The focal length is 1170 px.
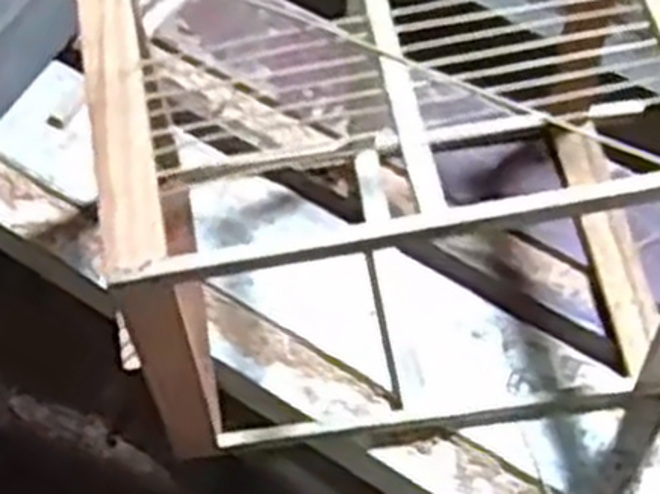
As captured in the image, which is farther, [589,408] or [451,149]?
[451,149]

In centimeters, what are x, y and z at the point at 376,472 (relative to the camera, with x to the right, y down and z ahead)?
(2.8, 13.8, 71.3)

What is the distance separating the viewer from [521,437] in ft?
2.316

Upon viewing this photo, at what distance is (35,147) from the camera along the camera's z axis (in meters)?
0.837

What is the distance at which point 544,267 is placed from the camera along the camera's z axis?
0.789m

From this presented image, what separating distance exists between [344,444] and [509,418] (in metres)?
0.102

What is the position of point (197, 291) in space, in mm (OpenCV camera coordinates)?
(-84, 28, 744)

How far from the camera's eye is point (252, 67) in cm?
84.8

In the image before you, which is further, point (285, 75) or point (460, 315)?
point (285, 75)

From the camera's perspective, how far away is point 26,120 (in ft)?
2.777

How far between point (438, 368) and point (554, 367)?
0.240 feet

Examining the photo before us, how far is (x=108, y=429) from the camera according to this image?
1.186 metres

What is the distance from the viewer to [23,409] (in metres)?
1.224

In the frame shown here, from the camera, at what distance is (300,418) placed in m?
0.716

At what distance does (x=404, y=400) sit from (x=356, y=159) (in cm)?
18.1

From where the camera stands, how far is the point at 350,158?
0.822 metres

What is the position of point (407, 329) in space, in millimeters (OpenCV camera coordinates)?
(50, 53, 747)

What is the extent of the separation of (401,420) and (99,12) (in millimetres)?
299

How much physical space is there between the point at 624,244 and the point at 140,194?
0.360 metres

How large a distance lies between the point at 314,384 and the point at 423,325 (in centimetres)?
8.0
